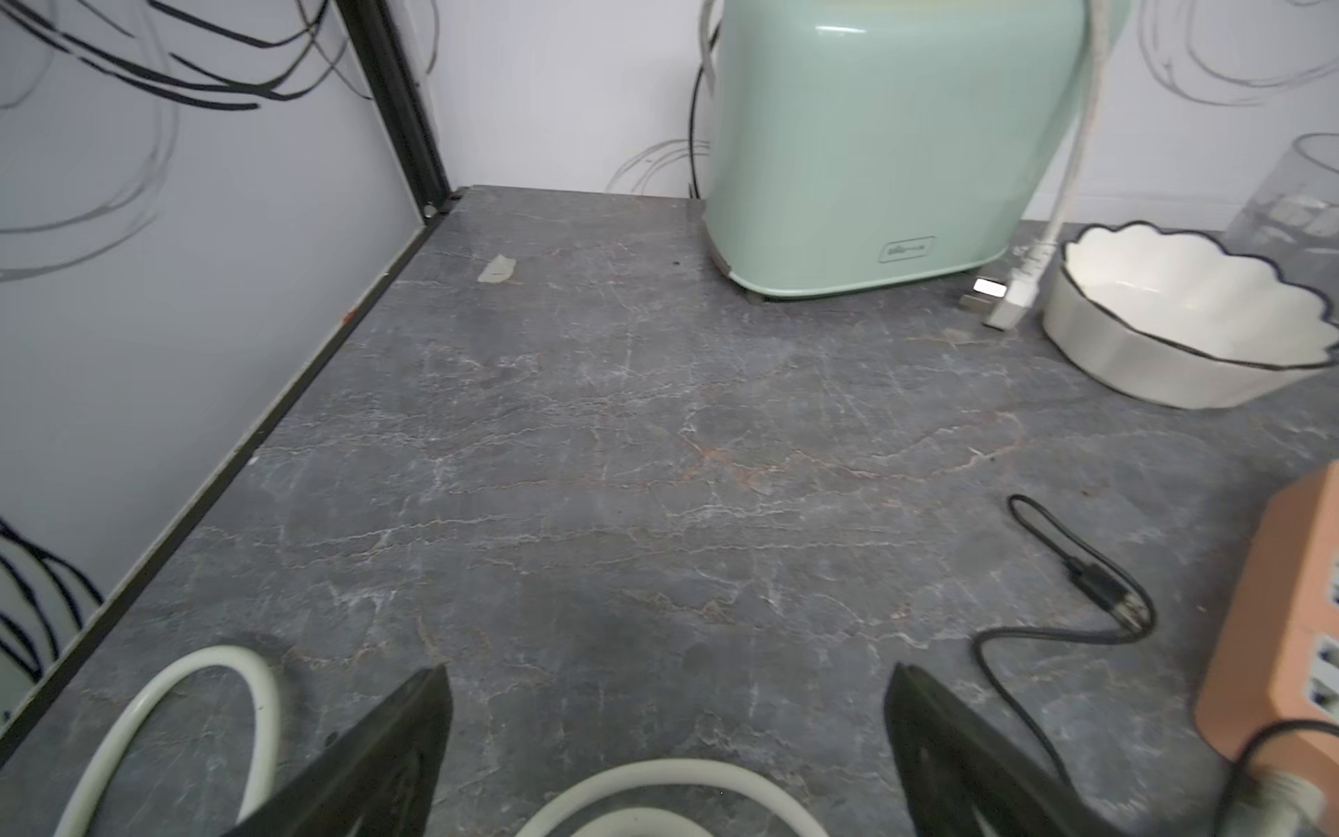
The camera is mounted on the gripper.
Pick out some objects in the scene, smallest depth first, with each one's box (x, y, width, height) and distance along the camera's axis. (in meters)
- white USB cable: [54, 646, 226, 191]; 0.186 m
- black USB cable: [971, 495, 187, 294]; 0.213 m
- mint green toaster: [704, 0, 383, 297]; 0.262 m
- white USB cable: [985, 0, 125, 330]; 0.303 m

